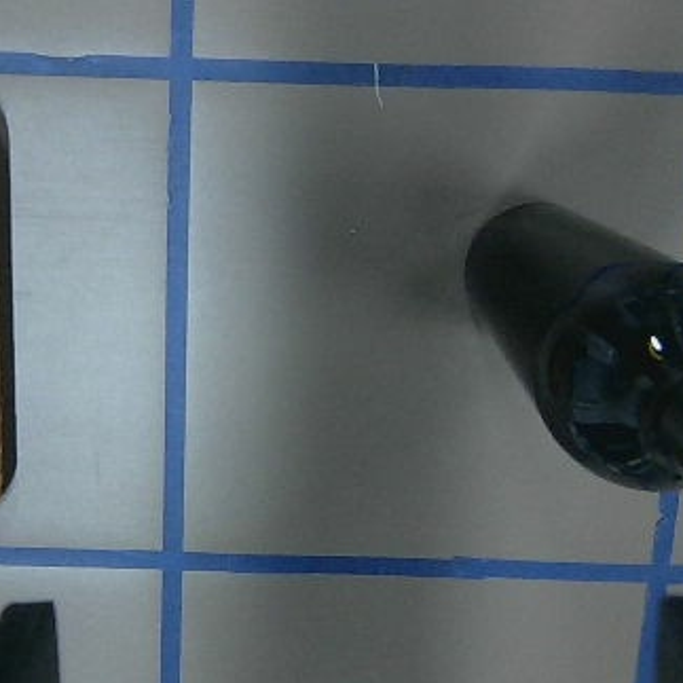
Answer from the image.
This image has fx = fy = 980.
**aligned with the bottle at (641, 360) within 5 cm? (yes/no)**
No

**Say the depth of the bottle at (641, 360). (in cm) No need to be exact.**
I'd say 29 cm.

